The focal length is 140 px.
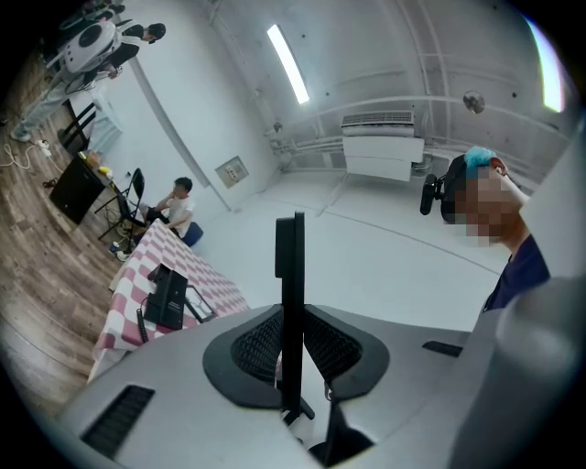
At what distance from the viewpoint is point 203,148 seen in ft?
6.565

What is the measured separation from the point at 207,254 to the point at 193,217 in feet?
2.784

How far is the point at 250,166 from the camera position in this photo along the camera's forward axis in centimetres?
266.6

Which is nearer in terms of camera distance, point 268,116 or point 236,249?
point 236,249

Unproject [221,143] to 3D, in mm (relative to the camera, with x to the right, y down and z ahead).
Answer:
(-1320, -1742, 2150)

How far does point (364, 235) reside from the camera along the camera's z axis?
49.37 inches

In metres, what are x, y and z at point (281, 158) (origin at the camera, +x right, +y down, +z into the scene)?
(-0.227, -1.769, 2.886)

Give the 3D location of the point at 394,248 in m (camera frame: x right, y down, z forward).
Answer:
(0.895, 0.111, 1.047)

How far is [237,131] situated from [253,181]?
1.082 metres

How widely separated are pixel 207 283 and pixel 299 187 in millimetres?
2105

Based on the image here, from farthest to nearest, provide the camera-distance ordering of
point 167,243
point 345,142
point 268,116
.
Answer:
point 268,116 → point 345,142 → point 167,243

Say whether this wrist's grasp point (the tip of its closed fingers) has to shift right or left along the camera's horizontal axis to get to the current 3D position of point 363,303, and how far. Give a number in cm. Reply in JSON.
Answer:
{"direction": "right", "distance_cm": 50.9}

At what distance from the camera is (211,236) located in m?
2.355

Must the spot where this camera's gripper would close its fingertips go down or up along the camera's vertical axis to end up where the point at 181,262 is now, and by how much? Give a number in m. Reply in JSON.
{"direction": "down", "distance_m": 0.106}

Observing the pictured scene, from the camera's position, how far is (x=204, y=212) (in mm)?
2396

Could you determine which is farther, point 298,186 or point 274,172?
point 274,172

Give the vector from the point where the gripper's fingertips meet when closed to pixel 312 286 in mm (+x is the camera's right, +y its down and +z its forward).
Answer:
(168, 367, 1003)

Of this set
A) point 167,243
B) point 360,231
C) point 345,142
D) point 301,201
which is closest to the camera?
point 167,243

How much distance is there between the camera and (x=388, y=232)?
1.173m

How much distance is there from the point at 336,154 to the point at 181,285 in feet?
8.386

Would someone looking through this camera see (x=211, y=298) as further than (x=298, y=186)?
No

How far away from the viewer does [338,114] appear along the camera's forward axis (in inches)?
62.27

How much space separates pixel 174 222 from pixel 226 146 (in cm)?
178.6

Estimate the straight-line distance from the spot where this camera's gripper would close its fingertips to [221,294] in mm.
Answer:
968

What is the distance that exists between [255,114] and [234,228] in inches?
96.07

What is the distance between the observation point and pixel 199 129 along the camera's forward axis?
1.815 meters

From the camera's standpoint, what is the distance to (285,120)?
85.40 inches
